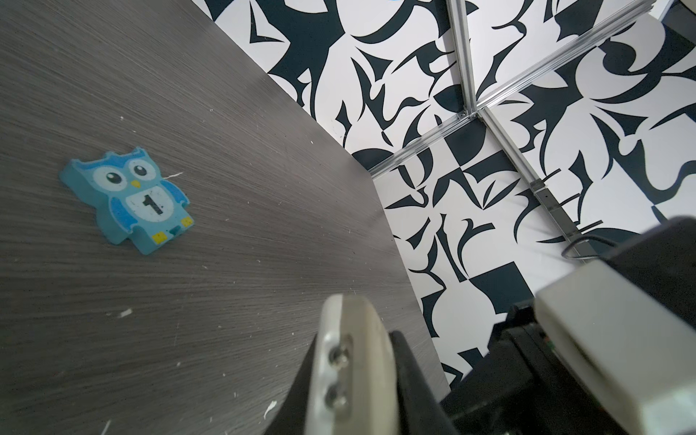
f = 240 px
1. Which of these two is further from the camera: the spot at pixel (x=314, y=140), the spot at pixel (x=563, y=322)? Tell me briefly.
The spot at pixel (x=314, y=140) is further away.
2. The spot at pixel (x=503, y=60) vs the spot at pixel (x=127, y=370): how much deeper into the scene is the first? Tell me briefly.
Around 58.9 cm, I think.
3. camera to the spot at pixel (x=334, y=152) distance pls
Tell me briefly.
Somewhere near 67.6 cm.
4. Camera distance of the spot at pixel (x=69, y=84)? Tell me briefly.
About 18.6 cm from the camera.
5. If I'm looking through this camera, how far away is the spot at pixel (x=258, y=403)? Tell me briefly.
Looks like 20.4 cm.
